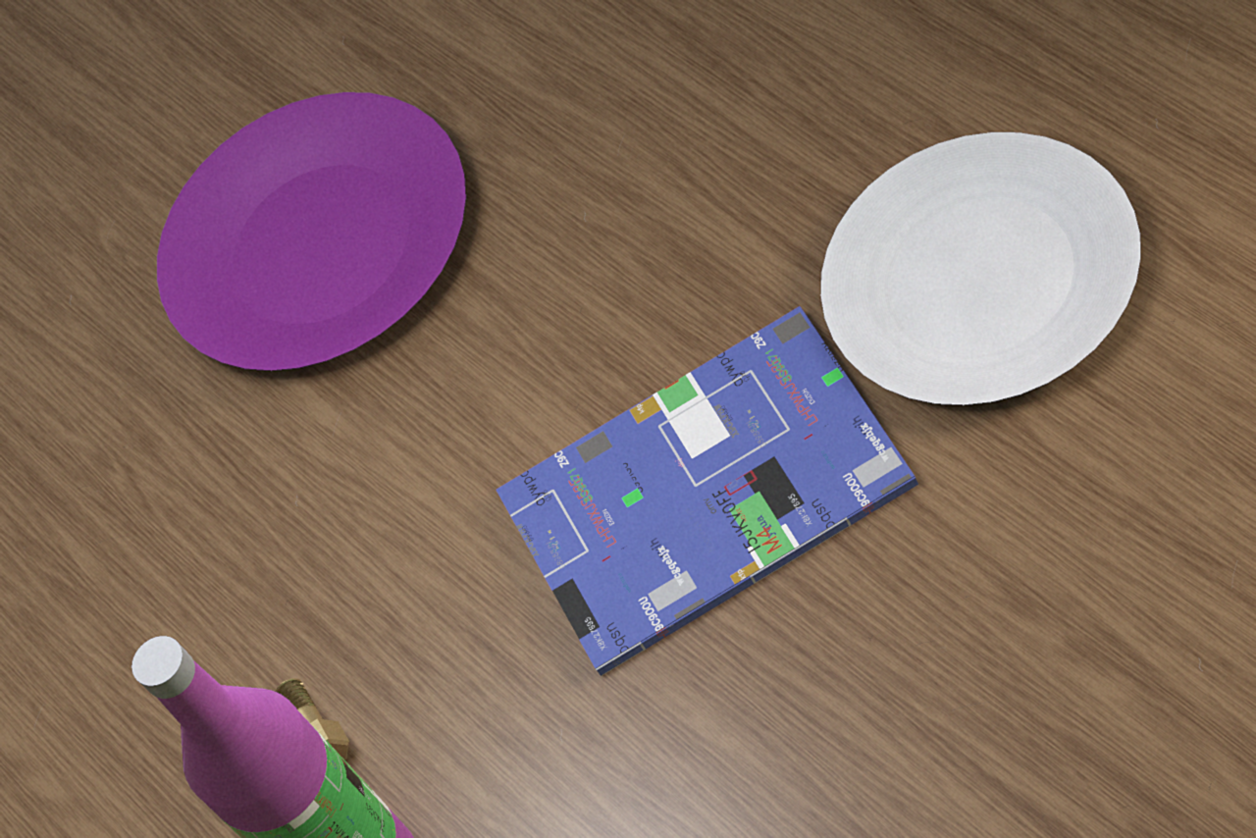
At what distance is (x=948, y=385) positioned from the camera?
1.90 metres

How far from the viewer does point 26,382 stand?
216.7 centimetres

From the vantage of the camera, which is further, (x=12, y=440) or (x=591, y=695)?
(x=12, y=440)

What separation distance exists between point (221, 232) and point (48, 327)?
5.84 inches

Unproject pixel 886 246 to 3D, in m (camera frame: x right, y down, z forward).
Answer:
(0.173, -0.116, 1.981)

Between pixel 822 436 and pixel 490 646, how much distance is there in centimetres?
25.6

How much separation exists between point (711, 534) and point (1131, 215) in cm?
34.4

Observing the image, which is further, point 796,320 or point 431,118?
point 431,118

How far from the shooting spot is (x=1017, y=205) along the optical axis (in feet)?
6.46

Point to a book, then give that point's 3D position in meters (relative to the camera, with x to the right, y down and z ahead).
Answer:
(704,490), at (0.050, 0.046, 1.924)

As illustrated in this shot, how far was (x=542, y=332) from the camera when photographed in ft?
6.71

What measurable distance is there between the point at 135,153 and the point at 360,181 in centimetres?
20.3

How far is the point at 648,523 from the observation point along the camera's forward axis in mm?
1924

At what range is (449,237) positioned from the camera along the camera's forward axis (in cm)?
208.3

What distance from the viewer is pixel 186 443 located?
209.1 cm

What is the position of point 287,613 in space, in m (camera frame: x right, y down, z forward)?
(-0.229, 0.131, 1.989)

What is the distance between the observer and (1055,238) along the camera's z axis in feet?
6.39
